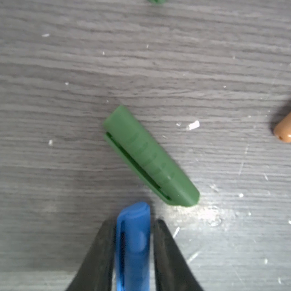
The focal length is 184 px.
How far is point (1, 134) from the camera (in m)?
0.085
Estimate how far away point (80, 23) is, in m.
0.084
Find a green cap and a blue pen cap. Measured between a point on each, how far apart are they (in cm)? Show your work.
Green cap: pixel (150, 158), depth: about 8.3 cm
Blue pen cap: pixel (133, 251), depth: about 7.9 cm
Offset in the image plane: about 3.8 cm
Depth offset = 8.3 - 7.9 = 0.4 cm
Straight-line distance = sqrt(offset in the image plane^2 + depth offset^2) = sqrt(3.8^2 + 0.4^2) = 3.8 cm
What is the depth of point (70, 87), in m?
0.086
